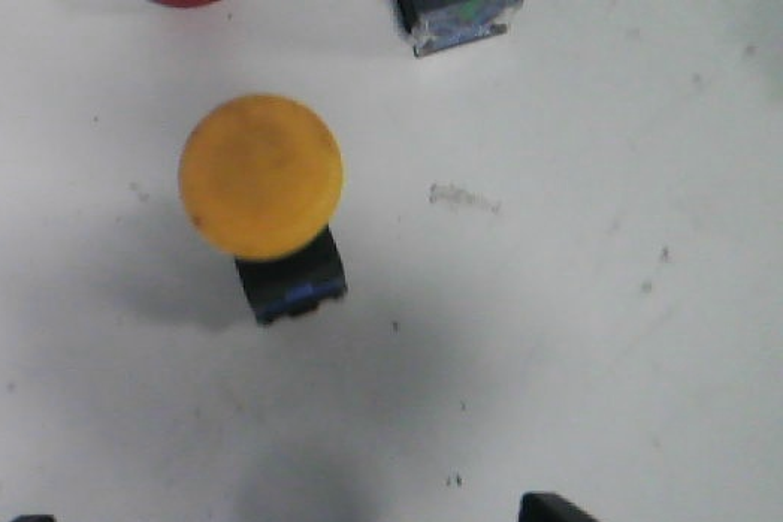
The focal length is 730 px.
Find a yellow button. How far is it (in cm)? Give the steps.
Pixel: (260, 168)
Edges: (198, 227), (325, 125)
Span in the image = sqrt((325 - 198)^2 + (227 - 125)^2) = 163 px
True span: about 3.6 cm
Distance from the camera = focal length * true span / span in the image = 730 * 3.6 / 163 = 16.1 cm
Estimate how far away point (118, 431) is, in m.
0.23
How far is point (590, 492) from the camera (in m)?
0.22
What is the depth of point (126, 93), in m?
0.24
